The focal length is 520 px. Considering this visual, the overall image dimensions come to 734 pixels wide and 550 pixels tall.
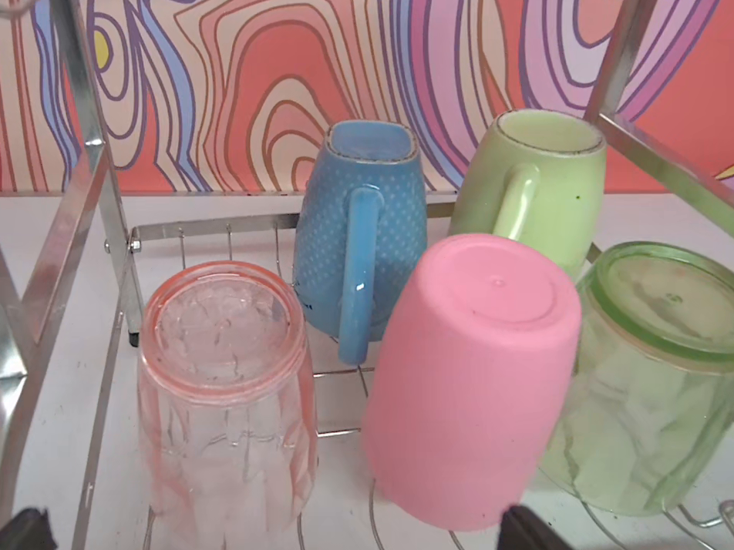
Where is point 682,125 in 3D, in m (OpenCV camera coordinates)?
(0.322, -0.150, 0.608)

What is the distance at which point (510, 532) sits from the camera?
9.8 centimetres

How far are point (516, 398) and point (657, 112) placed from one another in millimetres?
516

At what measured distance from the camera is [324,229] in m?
0.291

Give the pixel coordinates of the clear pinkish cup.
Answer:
(225, 409)

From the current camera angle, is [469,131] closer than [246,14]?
No

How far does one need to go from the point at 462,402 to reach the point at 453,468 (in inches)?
1.24

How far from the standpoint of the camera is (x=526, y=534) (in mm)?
93

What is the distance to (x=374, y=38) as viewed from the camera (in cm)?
49.6

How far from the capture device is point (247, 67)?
0.486 meters

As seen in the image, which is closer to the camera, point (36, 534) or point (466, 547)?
point (36, 534)

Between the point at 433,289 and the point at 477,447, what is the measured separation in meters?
0.055

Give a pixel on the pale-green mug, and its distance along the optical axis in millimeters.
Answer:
(537, 176), 298 millimeters

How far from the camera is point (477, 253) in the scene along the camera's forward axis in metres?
0.215

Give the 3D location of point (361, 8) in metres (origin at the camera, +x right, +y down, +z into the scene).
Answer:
(-0.008, -0.233, 0.478)

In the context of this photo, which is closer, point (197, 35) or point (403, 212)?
point (403, 212)

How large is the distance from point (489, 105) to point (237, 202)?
27.6 cm

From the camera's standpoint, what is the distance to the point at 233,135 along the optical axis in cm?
52.2

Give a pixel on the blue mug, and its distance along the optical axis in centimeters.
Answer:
(347,239), 26.6 centimeters

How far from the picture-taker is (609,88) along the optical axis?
355 millimetres
